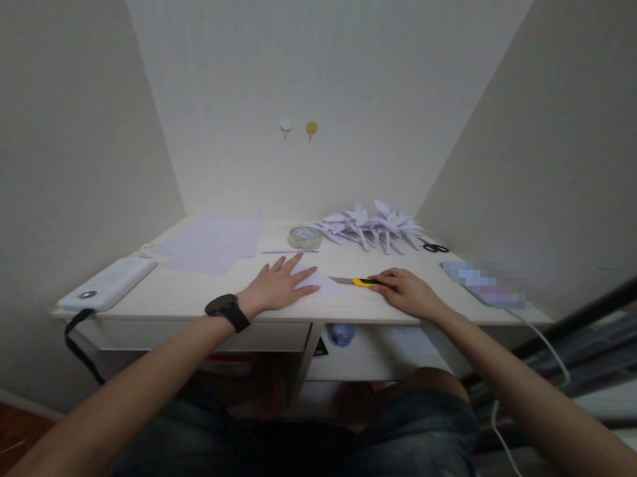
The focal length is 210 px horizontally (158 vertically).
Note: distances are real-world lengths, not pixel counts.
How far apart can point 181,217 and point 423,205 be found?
0.801 meters

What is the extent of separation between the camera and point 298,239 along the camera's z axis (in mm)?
532

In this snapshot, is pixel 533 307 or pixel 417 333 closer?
pixel 533 307

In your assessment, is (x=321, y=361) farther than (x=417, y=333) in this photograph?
No

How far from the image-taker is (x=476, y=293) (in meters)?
0.438

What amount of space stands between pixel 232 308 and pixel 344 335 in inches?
17.73

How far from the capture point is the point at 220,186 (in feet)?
2.067

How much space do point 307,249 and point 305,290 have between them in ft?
0.601

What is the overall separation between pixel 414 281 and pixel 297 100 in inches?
24.52

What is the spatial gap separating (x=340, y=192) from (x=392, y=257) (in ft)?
1.057

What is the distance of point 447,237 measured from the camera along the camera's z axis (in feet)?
2.252

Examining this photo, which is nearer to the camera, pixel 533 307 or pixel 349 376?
pixel 533 307

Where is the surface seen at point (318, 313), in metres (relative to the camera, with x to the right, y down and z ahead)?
(-0.002, 0.169, 0.354)

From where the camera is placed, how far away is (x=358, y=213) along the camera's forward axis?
2.121 feet

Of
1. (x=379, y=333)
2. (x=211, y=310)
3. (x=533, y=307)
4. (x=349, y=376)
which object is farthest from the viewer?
(x=379, y=333)

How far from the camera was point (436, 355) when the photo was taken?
601 millimetres

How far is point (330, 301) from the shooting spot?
0.375 m

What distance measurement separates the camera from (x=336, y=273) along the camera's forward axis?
0.441 meters

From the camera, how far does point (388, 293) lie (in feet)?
1.293

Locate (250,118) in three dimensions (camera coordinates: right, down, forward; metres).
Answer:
(-0.182, -0.423, 0.539)

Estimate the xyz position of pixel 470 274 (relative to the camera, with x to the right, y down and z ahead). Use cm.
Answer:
(33.2, 10.9, 51.6)

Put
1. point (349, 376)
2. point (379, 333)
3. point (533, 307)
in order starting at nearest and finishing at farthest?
point (533, 307), point (349, 376), point (379, 333)

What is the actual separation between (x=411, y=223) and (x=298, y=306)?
0.509m
